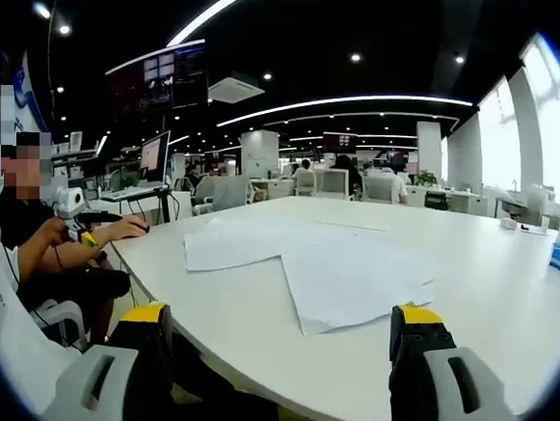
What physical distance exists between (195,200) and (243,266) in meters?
3.078

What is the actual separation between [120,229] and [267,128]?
579.7 cm

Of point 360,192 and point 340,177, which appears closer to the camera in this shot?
point 340,177

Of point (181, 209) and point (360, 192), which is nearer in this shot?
point (181, 209)

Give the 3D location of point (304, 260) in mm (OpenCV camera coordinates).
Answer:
(48, 99, 393)

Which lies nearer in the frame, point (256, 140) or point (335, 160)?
point (335, 160)

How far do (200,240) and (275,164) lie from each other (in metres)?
5.475

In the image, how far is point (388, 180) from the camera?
228.4 cm

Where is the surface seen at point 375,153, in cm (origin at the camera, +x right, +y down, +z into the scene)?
(287.3, -175.2, 548.1)

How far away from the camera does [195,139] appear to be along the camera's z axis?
5.391m

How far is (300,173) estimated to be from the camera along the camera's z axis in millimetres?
4058

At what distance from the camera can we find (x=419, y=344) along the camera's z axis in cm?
6.0

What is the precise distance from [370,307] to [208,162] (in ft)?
17.580

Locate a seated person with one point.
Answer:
(44, 243)

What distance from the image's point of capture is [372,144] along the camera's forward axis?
17.821ft

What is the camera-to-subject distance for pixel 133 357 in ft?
0.180

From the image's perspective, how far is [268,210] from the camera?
942 mm

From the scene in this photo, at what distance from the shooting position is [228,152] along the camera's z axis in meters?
5.502
